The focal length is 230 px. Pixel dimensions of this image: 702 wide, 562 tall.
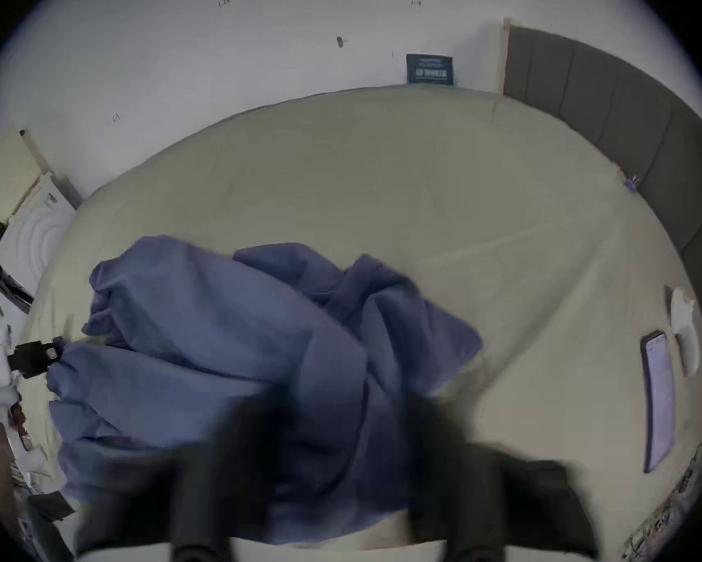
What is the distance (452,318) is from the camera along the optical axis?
0.552 ft

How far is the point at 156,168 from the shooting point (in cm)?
50.4

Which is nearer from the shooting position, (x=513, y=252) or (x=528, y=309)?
(x=528, y=309)

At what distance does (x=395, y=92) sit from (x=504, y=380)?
754mm

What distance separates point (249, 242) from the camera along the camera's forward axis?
23.2 cm

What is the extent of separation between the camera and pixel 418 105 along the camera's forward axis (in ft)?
1.432

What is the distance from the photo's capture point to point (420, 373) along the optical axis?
16.4cm

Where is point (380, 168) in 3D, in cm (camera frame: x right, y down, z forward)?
(3.9, -14.4, 27.8)

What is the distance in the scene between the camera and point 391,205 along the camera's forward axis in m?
0.235

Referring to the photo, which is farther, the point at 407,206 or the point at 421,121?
the point at 421,121

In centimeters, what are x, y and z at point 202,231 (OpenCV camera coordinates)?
(-19.0, -6.6, 25.7)

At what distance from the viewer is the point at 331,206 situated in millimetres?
246

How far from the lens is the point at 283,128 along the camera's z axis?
1.423 feet

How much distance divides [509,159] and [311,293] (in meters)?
0.343

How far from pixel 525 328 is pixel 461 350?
0.056 m

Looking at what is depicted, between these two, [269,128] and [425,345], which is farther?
[269,128]

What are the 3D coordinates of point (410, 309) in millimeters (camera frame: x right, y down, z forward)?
(47, 22, 179)

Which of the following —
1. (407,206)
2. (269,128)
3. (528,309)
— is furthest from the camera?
(269,128)

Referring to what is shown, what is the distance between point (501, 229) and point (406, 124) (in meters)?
0.286

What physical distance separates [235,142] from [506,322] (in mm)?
591

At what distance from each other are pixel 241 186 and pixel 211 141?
1.294ft

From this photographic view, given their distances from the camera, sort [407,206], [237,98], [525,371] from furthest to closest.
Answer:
[237,98]
[407,206]
[525,371]

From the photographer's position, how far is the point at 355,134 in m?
0.352
